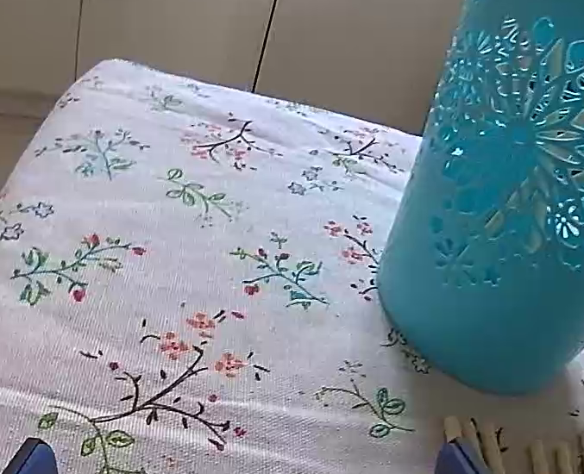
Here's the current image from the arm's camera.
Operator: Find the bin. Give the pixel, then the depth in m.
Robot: (549, 225), 0.153 m
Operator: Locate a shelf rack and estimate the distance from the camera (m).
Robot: not in view
